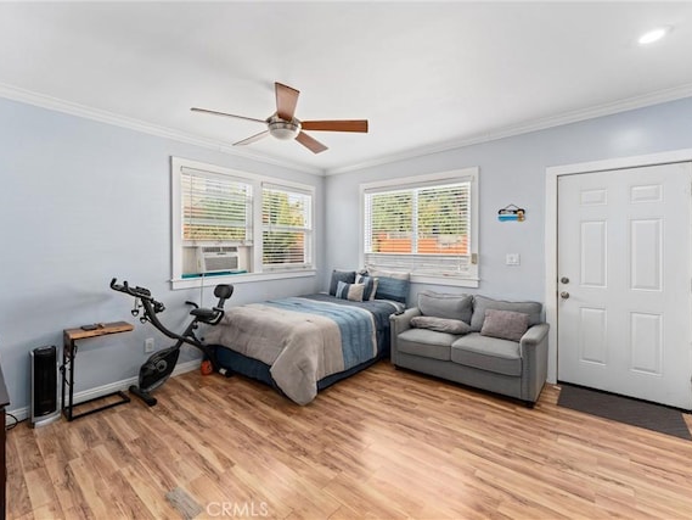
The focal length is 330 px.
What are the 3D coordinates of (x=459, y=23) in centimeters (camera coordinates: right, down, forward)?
(64, -134, 190)

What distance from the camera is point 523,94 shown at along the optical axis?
110 inches

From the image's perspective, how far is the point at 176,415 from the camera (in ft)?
9.04

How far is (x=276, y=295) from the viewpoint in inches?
185

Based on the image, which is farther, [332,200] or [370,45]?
[332,200]

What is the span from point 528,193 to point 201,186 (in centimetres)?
360

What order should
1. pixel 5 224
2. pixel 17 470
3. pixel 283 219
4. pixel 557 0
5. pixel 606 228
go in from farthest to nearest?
1. pixel 283 219
2. pixel 606 228
3. pixel 5 224
4. pixel 17 470
5. pixel 557 0

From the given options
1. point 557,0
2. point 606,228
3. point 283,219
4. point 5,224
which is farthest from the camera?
point 283,219

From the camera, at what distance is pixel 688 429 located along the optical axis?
8.27ft

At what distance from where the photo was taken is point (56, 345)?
9.37 ft

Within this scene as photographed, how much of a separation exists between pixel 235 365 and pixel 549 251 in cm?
344

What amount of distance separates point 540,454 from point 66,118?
14.9 feet

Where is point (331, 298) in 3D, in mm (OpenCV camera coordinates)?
(-202, 532, 4562)

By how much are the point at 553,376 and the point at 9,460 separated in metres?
4.41

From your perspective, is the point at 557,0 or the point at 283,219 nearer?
the point at 557,0

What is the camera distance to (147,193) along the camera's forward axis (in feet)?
11.2

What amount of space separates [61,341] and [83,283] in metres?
0.52

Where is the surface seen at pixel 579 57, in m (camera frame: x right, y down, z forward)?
(1.57, -1.36, 2.25)

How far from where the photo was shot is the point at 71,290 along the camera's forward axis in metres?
2.92

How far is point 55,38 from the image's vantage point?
2.03 meters

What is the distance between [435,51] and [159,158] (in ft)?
9.42

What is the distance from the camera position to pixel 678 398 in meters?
2.81

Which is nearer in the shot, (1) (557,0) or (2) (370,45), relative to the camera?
(1) (557,0)
